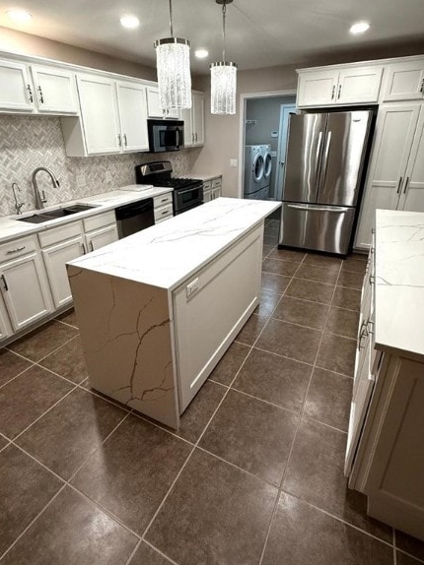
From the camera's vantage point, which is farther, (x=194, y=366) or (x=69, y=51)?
(x=69, y=51)

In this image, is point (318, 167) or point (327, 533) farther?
point (318, 167)

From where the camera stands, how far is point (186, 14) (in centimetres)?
222

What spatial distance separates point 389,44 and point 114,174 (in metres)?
3.48

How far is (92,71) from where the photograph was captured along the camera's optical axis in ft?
9.07

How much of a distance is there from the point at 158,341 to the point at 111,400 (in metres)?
0.72

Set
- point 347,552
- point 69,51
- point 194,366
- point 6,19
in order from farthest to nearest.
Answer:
point 69,51
point 6,19
point 194,366
point 347,552

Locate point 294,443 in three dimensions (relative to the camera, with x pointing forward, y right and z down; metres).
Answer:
(1.70, 0.43, 0.85)

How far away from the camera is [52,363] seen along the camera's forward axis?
2.22 meters

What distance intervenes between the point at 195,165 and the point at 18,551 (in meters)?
5.12

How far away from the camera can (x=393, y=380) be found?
109 cm

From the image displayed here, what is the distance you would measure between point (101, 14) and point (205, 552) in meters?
3.37

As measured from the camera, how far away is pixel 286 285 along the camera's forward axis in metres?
3.30

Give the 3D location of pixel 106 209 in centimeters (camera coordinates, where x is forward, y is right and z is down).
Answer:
(291, -107, -75)

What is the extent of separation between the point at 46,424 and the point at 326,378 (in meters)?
1.77

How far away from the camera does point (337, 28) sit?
2614mm

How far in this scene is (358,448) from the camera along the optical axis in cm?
130

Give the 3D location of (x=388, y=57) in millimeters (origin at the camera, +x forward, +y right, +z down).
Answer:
(3392, 2040, -2639)

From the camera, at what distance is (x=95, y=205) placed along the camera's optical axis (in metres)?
3.03

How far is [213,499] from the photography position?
145cm

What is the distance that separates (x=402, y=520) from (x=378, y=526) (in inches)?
4.2

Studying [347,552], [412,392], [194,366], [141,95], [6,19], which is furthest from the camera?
[141,95]

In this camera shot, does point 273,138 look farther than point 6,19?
Yes
